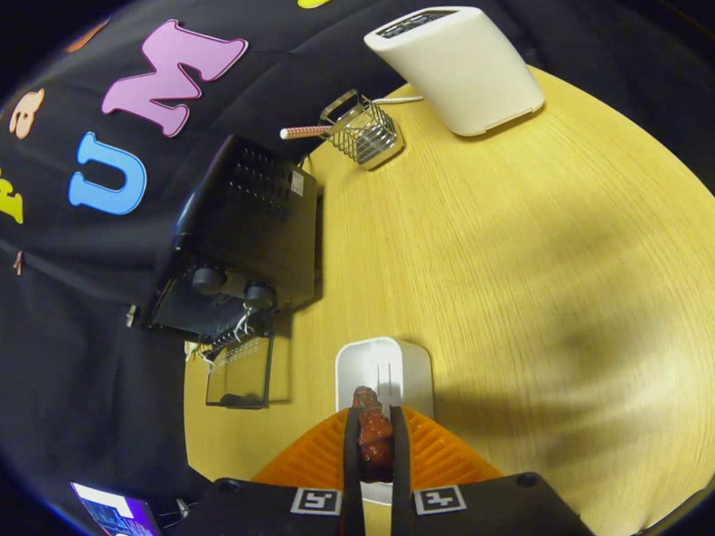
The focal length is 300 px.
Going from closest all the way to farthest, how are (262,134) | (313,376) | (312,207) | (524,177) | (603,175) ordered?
(603,175) < (524,177) < (313,376) < (312,207) < (262,134)

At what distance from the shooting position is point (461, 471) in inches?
2.80

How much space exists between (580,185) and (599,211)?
0.118 feet

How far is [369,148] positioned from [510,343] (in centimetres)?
34.1

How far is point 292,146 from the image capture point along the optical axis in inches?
27.71

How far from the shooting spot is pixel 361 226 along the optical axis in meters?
0.383

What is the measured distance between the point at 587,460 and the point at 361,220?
380mm

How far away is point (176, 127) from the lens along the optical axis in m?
0.582

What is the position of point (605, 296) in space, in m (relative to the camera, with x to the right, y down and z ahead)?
(0.166, 0.017, 0.147)

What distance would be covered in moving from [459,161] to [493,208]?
3.88 inches

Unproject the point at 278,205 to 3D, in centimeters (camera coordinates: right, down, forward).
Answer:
(-10.6, -9.7, 38.1)

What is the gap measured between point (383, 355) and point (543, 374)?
0.126 meters

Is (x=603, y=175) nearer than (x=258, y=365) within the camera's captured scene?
Yes

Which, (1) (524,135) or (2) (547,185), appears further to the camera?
(1) (524,135)

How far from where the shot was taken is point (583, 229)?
0.580ft

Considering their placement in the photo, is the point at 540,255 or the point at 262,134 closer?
the point at 540,255

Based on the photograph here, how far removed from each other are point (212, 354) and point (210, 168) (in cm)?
39.7

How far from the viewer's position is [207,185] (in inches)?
12.01

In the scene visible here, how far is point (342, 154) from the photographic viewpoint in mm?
543

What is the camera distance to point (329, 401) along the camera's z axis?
0.282 meters

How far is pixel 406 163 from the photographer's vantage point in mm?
381

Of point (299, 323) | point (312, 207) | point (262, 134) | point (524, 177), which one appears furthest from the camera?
point (262, 134)

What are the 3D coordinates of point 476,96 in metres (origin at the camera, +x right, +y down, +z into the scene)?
(0.109, -0.192, 0.220)
